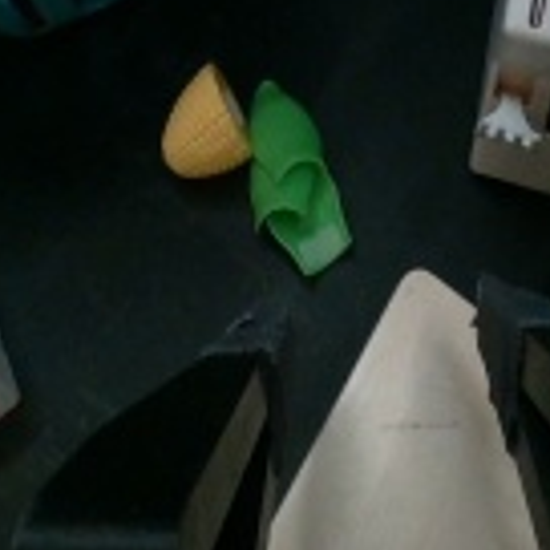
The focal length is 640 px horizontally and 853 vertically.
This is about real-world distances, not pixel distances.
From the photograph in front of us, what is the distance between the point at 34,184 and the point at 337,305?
0.156m

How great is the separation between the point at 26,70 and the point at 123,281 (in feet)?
0.377

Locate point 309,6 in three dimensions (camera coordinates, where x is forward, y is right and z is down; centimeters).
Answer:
(33.9, 1.9, -10.9)

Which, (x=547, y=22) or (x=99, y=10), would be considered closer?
(x=547, y=22)

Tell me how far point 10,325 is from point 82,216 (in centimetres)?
4.8

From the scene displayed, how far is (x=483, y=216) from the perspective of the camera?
283 mm

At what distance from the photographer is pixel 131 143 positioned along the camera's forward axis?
1.058 ft

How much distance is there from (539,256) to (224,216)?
0.145 m

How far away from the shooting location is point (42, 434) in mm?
278

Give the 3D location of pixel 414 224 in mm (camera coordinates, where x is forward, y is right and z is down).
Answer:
(286, 64, -17)

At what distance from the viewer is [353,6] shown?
335 mm

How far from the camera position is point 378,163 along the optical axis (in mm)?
300

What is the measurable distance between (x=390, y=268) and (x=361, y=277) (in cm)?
1.3

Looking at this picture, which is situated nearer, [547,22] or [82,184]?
[547,22]

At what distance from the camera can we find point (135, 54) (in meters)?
0.342

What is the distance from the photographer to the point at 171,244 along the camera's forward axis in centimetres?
29.8

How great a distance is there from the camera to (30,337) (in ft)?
0.964

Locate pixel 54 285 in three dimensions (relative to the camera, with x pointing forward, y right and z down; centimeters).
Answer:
(30.1, -9.8, 0.3)

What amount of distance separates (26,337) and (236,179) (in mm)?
105

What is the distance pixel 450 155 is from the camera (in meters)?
0.296
